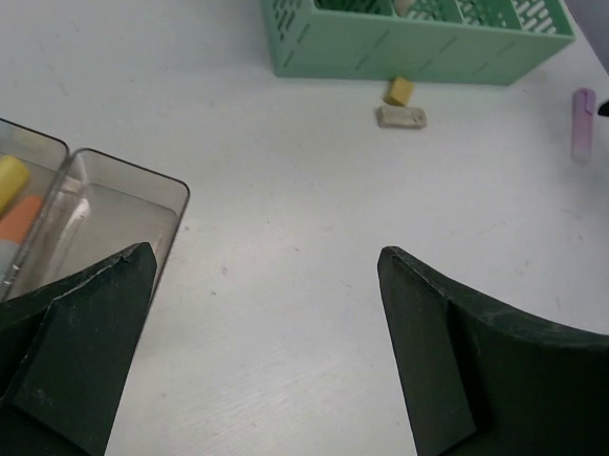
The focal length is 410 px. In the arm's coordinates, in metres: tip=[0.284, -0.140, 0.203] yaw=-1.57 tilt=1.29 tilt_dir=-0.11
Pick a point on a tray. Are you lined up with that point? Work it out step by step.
Tray: pixel (120, 199)
Spot straight below the gripper: (190, 316)
Offset right in the image ≈ -0.062 m
Offset up in the image ≈ 0.084 m
Image right, in the arm's axes = (cos(yaw), sin(yaw)) = (cos(-1.57), sin(-1.57)) = (0.001, -1.000)
Image up, in the arm's axes = (-sin(yaw), cos(yaw)) = (1.000, 0.001)
Move = offset right × image right + offset up × image up = -0.062 × (0.001, -1.000) + 0.084 × (1.000, 0.001) = (0.084, 0.062) m
Goal = tip + move = (0.284, -0.140) + (0.084, 0.062) = (0.368, -0.078) m
Distance to move = √(0.084² + 0.062²) = 0.104 m
Lined up (within 0.02 m)? 0.104 ≥ 0.02, so no
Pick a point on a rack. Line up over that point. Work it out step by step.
Rack: pixel (414, 48)
Spot straight below the gripper: (190, 316)
Offset right in the image ≈ 0.186 m
Offset up in the image ≈ 0.257 m
Image right, in the arm's axes = (cos(yaw), sin(yaw)) = (cos(-1.57), sin(-1.57)) = (0.001, -1.000)
Image up, in the arm's axes = (-sin(yaw), cos(yaw)) = (1.000, 0.001)
Move = offset right × image right + offset up × image up = 0.186 × (0.001, -1.000) + 0.257 × (1.000, 0.001) = (0.257, -0.186) m
Goal = tip + move = (0.284, -0.140) + (0.257, -0.186) = (0.541, -0.326) m
Distance to move = √(0.257² + (-0.186)²) = 0.317 m
Lined up before the move (within 0.02 m)? 0.317 ≥ 0.02, so no
